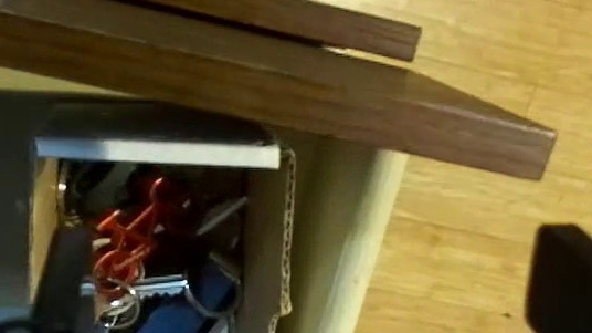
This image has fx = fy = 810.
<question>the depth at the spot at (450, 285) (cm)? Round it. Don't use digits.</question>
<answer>One hundred fifty centimetres.</answer>
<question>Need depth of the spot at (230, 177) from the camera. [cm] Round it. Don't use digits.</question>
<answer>Thirty-three centimetres.</answer>
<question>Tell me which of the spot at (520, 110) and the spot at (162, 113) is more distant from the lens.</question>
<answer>The spot at (520, 110).</answer>
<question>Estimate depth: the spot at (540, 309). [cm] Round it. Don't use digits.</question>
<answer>Seventeen centimetres.</answer>
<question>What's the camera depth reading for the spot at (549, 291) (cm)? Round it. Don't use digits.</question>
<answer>Sixteen centimetres.</answer>
